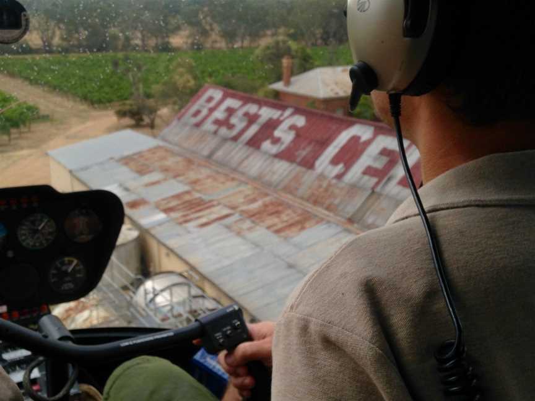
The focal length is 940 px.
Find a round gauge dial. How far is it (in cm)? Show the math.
Position in the image: (36, 231)
Edge pixels: (18, 240), (55, 223)
Size in the image = √((55 − 18)² + (240 − 223)²) = 41 px
Real size ≈ 8.0 cm
Depth = focal length × real size / size in the image = 940 × 8.0 / 41 = 183.4 cm
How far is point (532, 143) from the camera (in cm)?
164.2
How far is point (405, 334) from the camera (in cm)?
161.7
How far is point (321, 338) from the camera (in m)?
1.62
